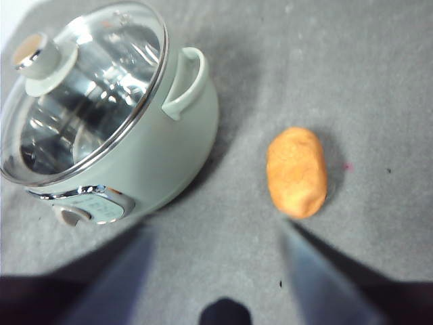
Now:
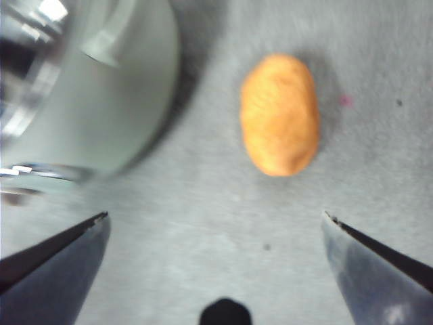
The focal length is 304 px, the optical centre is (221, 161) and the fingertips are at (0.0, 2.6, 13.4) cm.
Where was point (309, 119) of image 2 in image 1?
[320, 171]
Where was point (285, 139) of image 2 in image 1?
[301, 183]
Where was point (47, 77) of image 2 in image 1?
[126, 126]
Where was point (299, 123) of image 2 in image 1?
[312, 173]
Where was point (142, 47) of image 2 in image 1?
[195, 111]
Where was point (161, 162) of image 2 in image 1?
[191, 207]
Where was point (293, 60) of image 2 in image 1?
[308, 131]
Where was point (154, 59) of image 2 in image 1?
[202, 123]
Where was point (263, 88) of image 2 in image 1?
[285, 146]
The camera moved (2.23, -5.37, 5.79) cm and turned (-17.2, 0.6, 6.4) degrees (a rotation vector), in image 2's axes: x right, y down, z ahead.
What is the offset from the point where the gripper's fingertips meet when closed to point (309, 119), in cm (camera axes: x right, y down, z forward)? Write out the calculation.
Same point in image 1: (320, 171)
Lens distortion: small
With the camera's turn undone = (320, 171) rotated by (17.2, -0.6, -6.4) degrees = (316, 66)
Parallax in y = 66 - 119 = -53 px
Pixels from centre = 66 - 161 = -95 px
Depth = (focal length · move down - pixels from centre · move ahead) / parallax = (304 · (-5.37) - (-95) · 5.79) / (-53) = (-1632.48 - (-550.05)) / (-53) = -1082.43 / (-53) = 20.4 cm
Right of the camera = (x - centre x) · depth / focal length = (309 - 221) · 20.4 / 304 = 5.9 cm
Down from the camera = (y - centre y) · depth / focal length = (119 - 161) · 20.4 / 304 = -2.8 cm
Offset = (right, down, depth) - fingertips = (5.9, -2.8, 20.4) - (0.0, 2.6, 13.4) = (5.9, -5.4, 7.0) cm
Between the fingers? no
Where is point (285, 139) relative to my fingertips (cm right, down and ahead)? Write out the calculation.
Same point in image 1: (301, 183)
Lens distortion: small
With the camera's turn undone = (301, 183) rotated by (17.2, -0.6, -6.4) degrees = (297, 81)
Parallax in y = 81 - 139 = -58 px
Pixels from centre = 81 - 161 = -80 px
Depth = (focal length · move down - pixels from centre · move ahead) / parallax = (304 · (-5.37) - (-80) · 5.79) / (-58) = (-1632.48 - (-463.2)) / (-58) = -1169.28 / (-58) = 20.2 cm
Right of the camera = (x - centre x) · depth / focal length = (285 - 221) · 20.2 / 304 = 4.3 cm
Down from the camera = (y - centre y) · depth / focal length = (139 - 161) · 20.2 / 304 = -1.5 cm
Offset = (right, down, depth) - fingertips = (4.3, -1.5, 20.2) - (0.0, 2.6, 13.4) = (4.3, -4.1, 6.8) cm
Between the fingers? no
